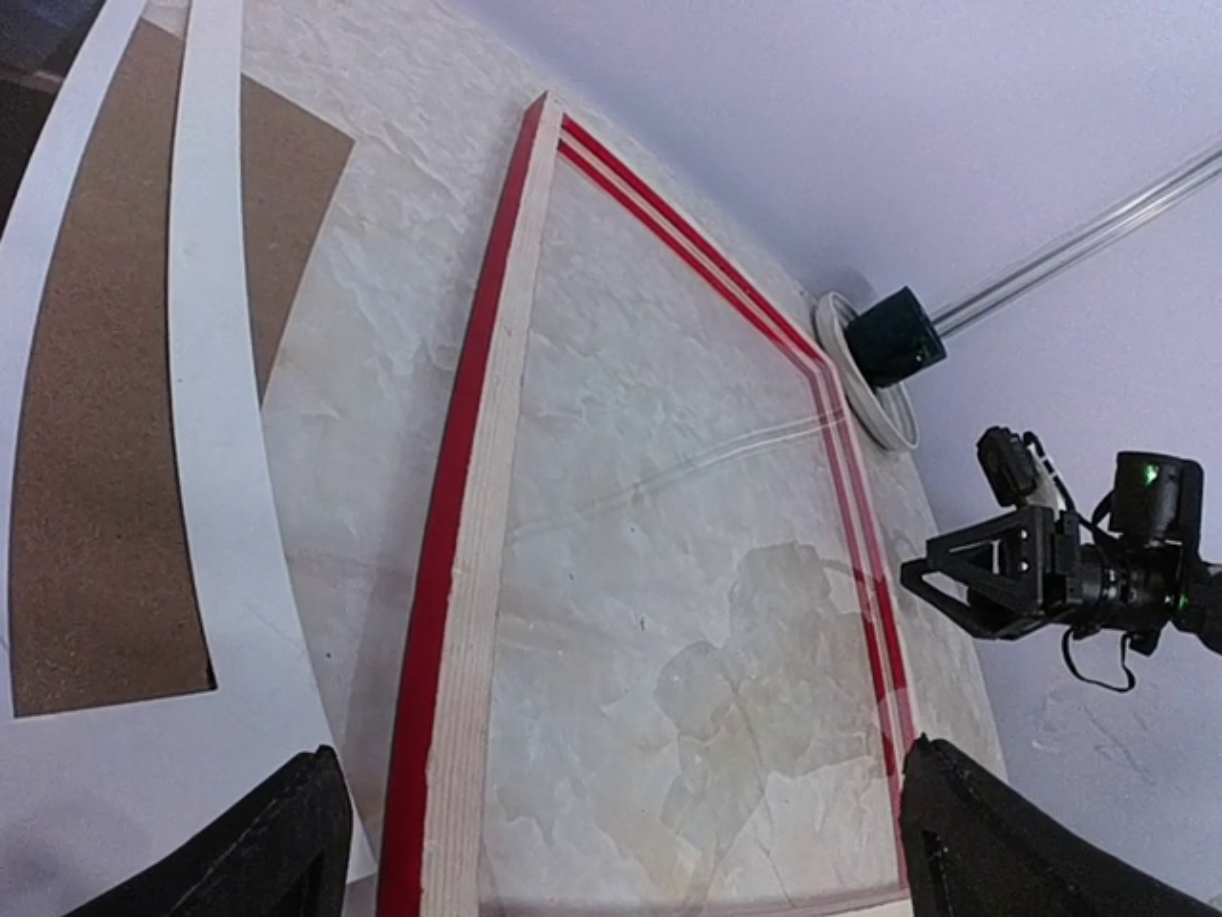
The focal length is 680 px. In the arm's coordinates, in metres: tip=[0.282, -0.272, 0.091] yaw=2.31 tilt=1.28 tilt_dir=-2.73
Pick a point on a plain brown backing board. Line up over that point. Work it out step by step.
Plain brown backing board: pixel (107, 631)
Spot straight below the gripper: (394, 824)
Gap right in the picture ~ -0.071 m
Gap up in the picture ~ 0.023 m
Picture right, in the arm's axes = (cos(yaw), sin(yaw)) = (cos(2.31), sin(2.31)) = (-0.674, 0.739)
Picture up, in the arm's axes = (-sin(yaw), cos(yaw)) = (-0.739, -0.674)
Move = gap right * picture right + gap up * picture up = -0.071 * (-0.674, 0.739) + 0.023 * (-0.739, -0.674) = (0.031, -0.068) m
New position = tip + move = (0.282, -0.272) + (0.031, -0.068) = (0.313, -0.340) m
Distance to move = sqrt(0.031**2 + (-0.068)**2) = 0.075 m
Lined up to begin with (within 0.02 m)? 0.075 >= 0.02, so no
